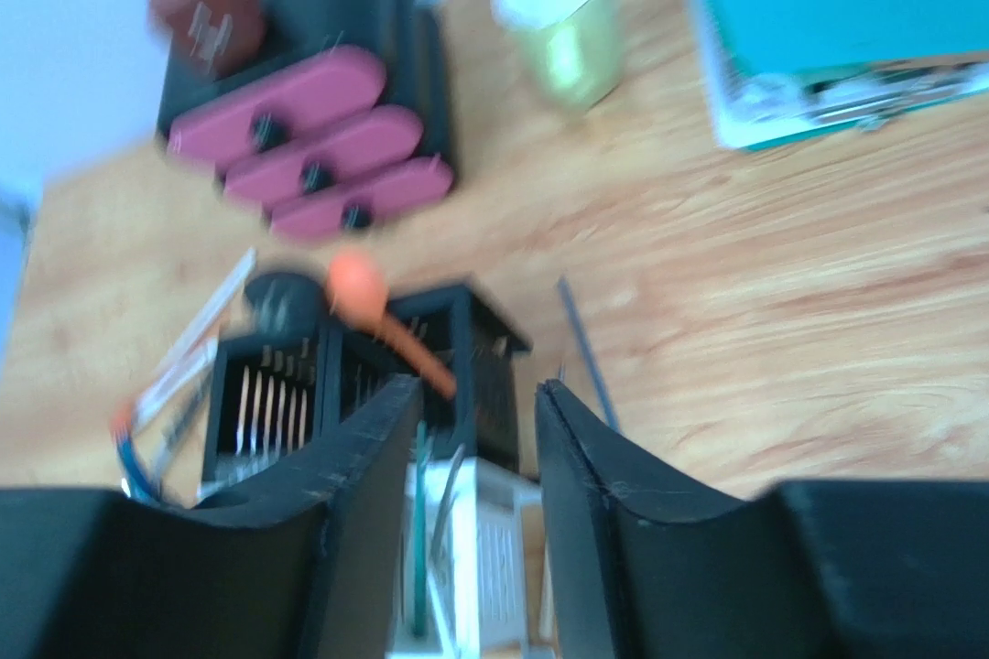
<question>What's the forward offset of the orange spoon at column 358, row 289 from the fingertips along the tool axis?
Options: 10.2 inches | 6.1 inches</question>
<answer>6.1 inches</answer>
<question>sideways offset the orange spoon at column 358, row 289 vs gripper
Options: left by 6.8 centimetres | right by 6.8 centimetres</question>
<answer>left by 6.8 centimetres</answer>
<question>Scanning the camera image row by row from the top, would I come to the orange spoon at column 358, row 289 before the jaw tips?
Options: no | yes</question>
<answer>yes</answer>
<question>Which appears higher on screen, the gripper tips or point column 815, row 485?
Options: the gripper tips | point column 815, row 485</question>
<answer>the gripper tips</answer>
